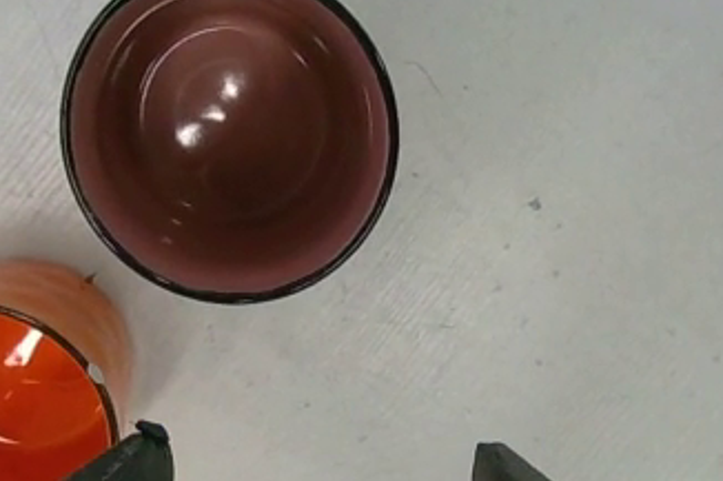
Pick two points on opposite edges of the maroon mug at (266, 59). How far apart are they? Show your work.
Real span ≈ 7.6 cm
Endpoints: (74, 59), (380, 59)
Span in pixels = 380 − 74 = 306 px
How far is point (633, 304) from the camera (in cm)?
37.8
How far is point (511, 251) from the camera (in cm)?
36.4
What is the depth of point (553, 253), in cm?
36.6
